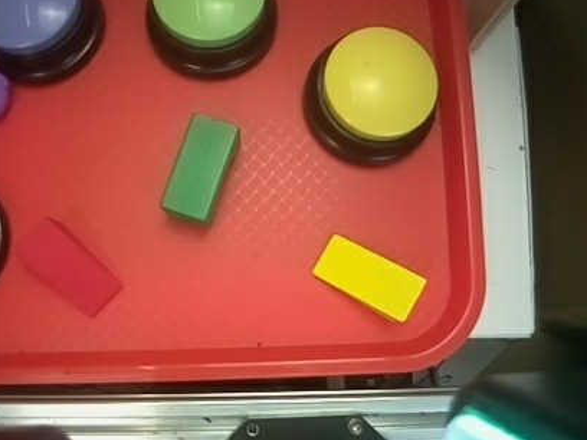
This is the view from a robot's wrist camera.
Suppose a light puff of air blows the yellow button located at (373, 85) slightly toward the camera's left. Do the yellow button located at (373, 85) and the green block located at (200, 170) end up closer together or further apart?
closer together
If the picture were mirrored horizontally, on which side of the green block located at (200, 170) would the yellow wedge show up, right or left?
left
